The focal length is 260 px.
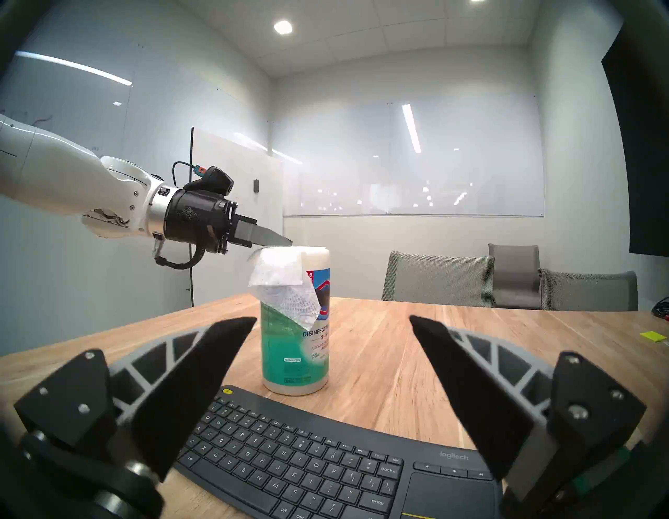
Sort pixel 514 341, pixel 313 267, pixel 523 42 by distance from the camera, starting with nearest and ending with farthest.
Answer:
pixel 313 267 < pixel 514 341 < pixel 523 42

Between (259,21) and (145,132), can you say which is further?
(259,21)

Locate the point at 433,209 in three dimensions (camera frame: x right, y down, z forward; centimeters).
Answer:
(102.1, -43.4, 248.6)

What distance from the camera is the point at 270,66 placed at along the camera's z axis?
2.864 m

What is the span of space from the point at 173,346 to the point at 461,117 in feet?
9.736

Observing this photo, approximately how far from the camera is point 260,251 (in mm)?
355

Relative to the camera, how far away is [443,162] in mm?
2427

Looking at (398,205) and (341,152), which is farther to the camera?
(341,152)

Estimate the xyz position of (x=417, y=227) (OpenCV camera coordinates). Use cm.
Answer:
(88.4, -25.4, 255.0)

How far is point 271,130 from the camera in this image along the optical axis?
3182 millimetres

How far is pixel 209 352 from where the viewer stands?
0.264 ft

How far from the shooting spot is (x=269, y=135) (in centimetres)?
314.9

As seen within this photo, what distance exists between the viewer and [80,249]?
132.8 centimetres

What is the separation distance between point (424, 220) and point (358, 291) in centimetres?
102.4

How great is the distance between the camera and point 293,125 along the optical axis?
3.054 metres

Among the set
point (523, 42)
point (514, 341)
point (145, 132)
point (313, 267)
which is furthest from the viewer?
point (523, 42)

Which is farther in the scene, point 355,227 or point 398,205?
point 355,227

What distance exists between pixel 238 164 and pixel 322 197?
1021 mm

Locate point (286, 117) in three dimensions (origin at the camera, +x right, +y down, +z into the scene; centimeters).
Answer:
(-55.4, -170.0, 308.9)

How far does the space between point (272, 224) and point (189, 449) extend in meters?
2.640

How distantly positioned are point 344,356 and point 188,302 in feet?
6.765

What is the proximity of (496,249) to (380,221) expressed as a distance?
1.140 metres

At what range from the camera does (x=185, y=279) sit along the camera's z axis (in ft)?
6.833
